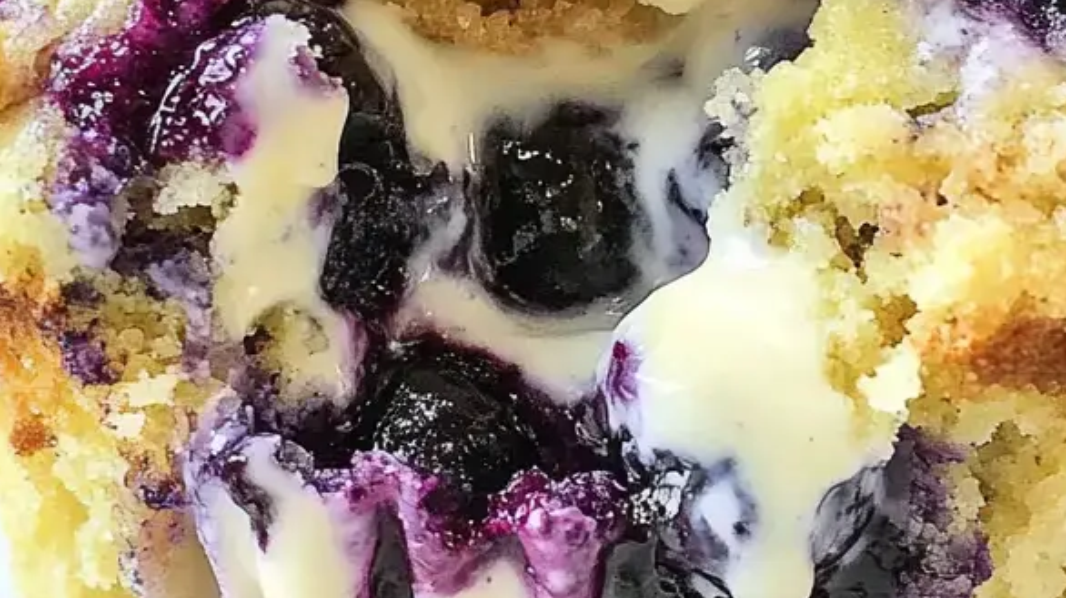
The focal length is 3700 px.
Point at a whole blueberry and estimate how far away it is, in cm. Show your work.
Location: (555, 211)
Edge pixels: (550, 313), (561, 104)
Size in the image = sqrt((561 - 550)**2 + (313 - 104)**2) = 209 px
Real size ~ 1.1 cm
Depth = focal length * real size / size in the image = 3700 * 1.1 / 209 = 19.5 cm
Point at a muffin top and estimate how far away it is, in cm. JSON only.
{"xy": [732, 149], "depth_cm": 18.5}
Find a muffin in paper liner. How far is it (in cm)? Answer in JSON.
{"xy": [497, 515], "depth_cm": 18.0}
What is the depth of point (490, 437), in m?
0.182
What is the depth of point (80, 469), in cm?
19.0
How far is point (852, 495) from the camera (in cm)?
18.3
